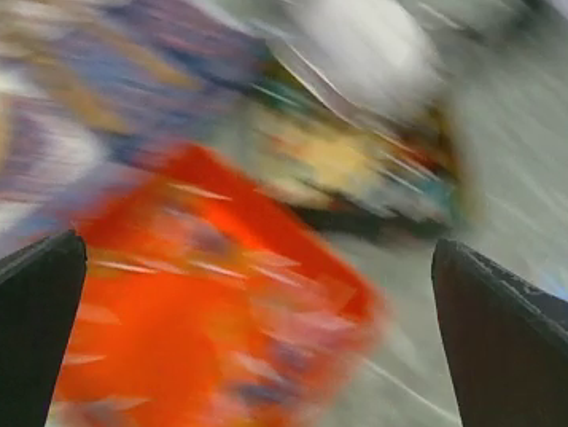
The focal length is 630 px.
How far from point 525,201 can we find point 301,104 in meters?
0.23

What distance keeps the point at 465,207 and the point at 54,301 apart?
46.8cm

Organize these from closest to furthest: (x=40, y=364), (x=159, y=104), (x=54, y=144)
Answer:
(x=40, y=364) → (x=54, y=144) → (x=159, y=104)

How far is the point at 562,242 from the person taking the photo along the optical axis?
0.56 m

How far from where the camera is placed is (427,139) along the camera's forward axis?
1.860ft

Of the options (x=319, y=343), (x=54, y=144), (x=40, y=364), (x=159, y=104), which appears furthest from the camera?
(x=159, y=104)

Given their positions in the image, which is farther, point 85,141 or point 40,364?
point 85,141

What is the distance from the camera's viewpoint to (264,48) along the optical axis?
0.59 meters

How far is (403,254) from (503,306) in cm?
41.1

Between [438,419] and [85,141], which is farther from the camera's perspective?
[85,141]

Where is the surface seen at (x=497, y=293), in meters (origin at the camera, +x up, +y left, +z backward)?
(-0.014, -0.037, -0.108)

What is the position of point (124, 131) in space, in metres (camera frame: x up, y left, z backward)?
(0.067, 0.129, -0.503)

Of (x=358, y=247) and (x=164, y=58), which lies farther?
(x=164, y=58)

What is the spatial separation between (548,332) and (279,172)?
1.408 ft

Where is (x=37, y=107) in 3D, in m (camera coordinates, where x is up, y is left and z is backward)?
(0.085, 0.198, -0.493)

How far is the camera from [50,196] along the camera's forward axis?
0.46 metres

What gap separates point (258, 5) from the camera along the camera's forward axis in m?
0.63

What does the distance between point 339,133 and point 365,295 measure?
0.17 meters

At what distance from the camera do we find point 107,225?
1.452ft

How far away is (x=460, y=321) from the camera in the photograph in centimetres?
12.9

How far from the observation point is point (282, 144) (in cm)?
53.1

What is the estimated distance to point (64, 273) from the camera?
0.447 ft

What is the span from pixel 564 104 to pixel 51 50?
0.53 metres
